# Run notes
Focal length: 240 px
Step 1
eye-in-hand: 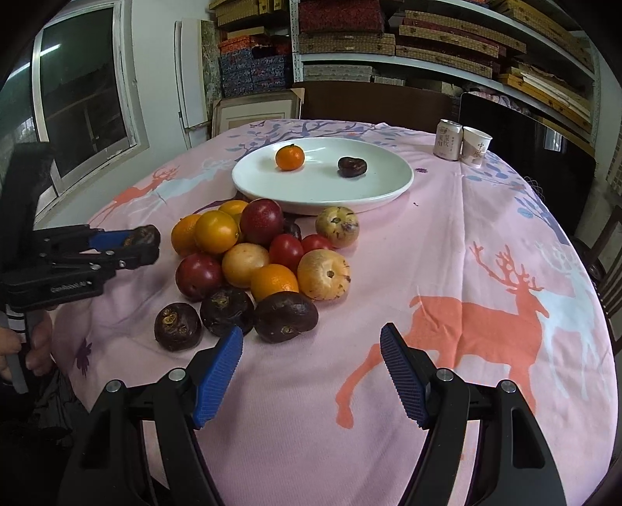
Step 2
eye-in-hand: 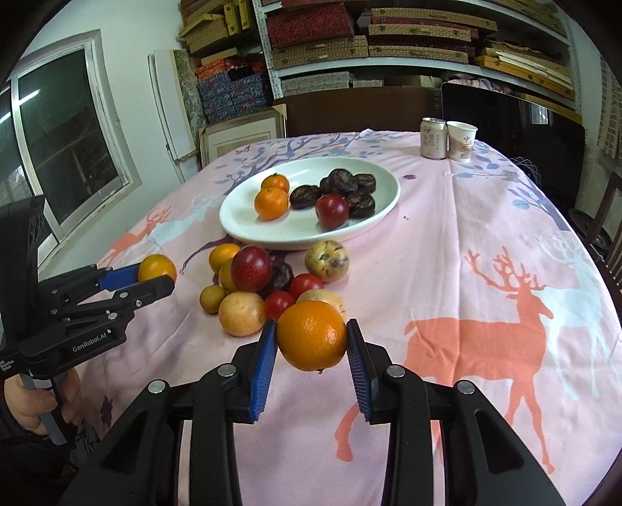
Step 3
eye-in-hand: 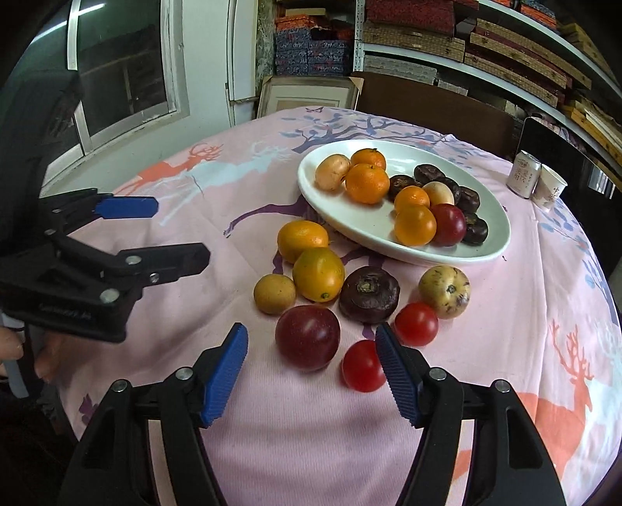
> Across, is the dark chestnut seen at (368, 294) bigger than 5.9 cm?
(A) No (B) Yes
A
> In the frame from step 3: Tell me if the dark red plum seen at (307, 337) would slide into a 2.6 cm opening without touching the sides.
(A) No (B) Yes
A
